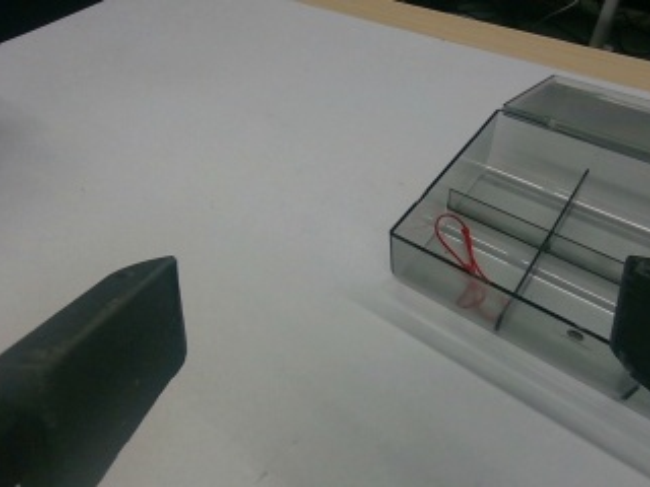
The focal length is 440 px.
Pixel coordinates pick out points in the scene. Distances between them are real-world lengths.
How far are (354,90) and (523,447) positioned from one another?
0.968ft

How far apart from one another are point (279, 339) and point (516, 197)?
170mm

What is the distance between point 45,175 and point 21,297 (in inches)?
4.47

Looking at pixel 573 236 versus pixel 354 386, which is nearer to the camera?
pixel 354 386

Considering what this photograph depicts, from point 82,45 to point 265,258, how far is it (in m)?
0.376

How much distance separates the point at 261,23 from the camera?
475mm

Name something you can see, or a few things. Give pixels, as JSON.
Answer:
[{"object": "clear divided box", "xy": [575, 244]}]

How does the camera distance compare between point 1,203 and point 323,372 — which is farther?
point 1,203

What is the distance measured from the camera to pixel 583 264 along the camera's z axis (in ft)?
0.760

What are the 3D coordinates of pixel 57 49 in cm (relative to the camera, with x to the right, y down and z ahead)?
(-28.0, -20.4, 48.0)

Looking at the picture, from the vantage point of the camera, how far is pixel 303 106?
0.365 metres

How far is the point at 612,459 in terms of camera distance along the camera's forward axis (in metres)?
0.175

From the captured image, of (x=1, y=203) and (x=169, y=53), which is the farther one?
(x=169, y=53)

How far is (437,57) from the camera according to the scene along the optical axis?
39.5cm

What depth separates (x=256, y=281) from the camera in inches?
10.07

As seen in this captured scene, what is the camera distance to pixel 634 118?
1.011 feet

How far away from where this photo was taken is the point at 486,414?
7.58 inches

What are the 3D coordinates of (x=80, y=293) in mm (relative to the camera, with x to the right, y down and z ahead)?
(-141, 29, 265)
